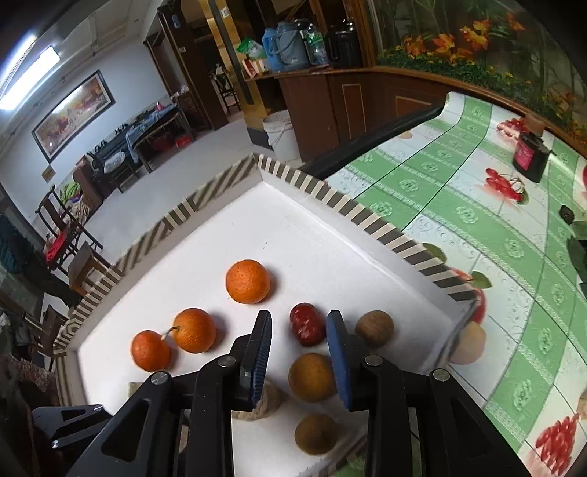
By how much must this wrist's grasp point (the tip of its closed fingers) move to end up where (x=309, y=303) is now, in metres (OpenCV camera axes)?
(0.008, -0.010, 0.011)

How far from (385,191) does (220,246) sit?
0.17 metres

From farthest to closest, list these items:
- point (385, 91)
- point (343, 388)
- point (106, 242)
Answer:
point (106, 242) → point (385, 91) → point (343, 388)

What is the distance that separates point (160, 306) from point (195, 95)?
3.65m

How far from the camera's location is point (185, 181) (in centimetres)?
209.3

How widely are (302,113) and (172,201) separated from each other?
146.5cm

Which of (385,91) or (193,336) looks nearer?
(193,336)

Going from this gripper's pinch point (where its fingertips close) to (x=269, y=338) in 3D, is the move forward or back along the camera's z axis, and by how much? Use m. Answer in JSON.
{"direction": "back", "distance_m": 0.022}

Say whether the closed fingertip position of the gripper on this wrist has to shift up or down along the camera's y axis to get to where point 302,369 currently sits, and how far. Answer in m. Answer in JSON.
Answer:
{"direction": "down", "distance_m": 0.020}

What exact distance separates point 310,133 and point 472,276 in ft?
4.94

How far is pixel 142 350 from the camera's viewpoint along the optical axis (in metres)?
0.12

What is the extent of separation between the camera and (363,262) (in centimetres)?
15.8

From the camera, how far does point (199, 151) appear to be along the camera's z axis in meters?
2.54

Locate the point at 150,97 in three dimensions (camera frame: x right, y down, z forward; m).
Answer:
(-2.762, -3.124, 2.797)

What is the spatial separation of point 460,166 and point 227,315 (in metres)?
0.30

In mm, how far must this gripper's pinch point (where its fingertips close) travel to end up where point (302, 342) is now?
13

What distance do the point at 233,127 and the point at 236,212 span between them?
3.29 m

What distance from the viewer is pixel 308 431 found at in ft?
0.31

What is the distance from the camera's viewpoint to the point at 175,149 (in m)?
2.98

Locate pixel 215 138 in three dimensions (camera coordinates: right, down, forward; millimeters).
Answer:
(-1118, -1729, 2702)

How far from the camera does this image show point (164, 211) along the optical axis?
6.130 feet

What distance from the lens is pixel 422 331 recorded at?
0.12m

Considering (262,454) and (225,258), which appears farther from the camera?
(225,258)

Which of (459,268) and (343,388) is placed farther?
(459,268)

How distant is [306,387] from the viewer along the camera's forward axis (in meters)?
0.10

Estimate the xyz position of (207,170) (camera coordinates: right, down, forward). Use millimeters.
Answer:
(-913, -950, 2098)

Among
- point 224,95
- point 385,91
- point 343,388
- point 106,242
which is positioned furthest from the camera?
point 224,95
